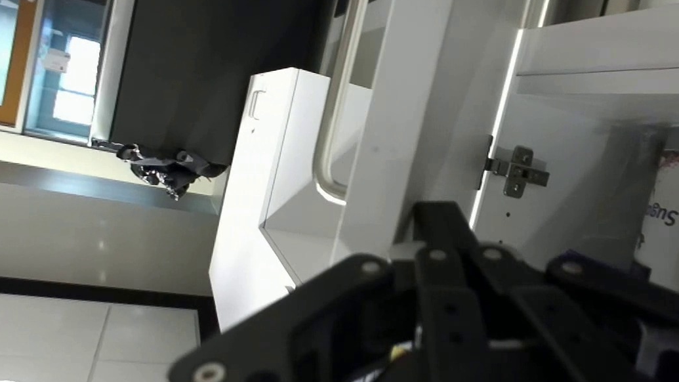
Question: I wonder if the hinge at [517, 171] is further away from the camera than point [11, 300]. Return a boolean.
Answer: false

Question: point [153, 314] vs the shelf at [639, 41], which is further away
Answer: point [153, 314]

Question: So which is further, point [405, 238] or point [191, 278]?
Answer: point [191, 278]

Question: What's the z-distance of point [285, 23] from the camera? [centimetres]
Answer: 211 centimetres

